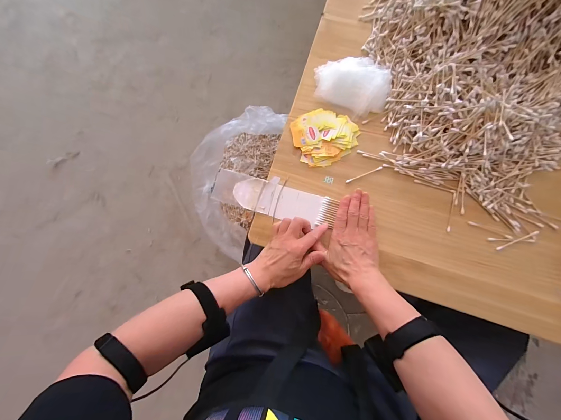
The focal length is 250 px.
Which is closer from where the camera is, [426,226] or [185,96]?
[426,226]

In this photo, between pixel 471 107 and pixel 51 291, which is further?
pixel 51 291

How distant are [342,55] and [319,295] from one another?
0.745m

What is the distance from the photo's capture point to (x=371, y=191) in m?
0.440

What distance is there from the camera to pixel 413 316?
1.005 feet

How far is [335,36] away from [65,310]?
1.466 metres

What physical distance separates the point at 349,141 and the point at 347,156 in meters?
0.028

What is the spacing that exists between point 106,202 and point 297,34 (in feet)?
3.835

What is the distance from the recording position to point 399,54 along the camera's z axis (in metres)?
0.465

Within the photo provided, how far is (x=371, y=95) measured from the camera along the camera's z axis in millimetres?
450

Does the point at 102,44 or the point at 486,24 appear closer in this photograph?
the point at 486,24

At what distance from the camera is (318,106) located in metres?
0.480

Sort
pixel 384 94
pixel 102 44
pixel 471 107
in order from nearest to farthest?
pixel 471 107 → pixel 384 94 → pixel 102 44

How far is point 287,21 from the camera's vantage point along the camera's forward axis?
1057 millimetres

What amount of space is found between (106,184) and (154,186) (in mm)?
276

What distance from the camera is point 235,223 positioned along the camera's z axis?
88.1 cm

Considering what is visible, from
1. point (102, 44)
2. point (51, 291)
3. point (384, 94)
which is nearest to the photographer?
point (384, 94)

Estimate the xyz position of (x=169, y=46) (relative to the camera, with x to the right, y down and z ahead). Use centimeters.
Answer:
(-55.9, -82.5, 123.6)

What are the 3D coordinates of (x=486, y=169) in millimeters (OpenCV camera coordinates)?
(343, -68, 408)

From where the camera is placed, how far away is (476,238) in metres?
0.409

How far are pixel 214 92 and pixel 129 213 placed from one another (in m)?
0.685

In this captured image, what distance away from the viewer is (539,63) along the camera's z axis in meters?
0.419

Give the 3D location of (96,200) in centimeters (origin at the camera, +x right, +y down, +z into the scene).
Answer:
(-92.2, -4.6, 122.7)
